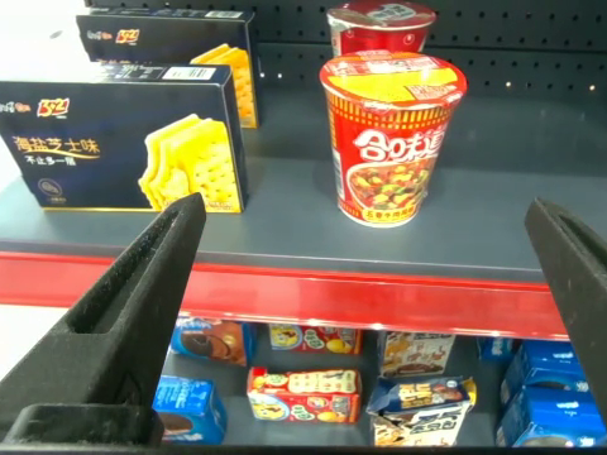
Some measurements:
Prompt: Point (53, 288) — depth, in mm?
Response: Close to 307 mm.

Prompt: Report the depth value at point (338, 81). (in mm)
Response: It's 247 mm away.

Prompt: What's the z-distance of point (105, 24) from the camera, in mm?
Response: It's roughly 389 mm from the lens.

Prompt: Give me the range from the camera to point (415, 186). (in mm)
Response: It's roughly 271 mm from the lens.

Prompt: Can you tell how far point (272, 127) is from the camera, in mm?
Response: I'd say 413 mm.

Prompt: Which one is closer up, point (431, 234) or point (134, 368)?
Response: The nearer one is point (134, 368).

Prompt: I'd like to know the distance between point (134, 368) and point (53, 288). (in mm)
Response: Estimated: 268 mm.

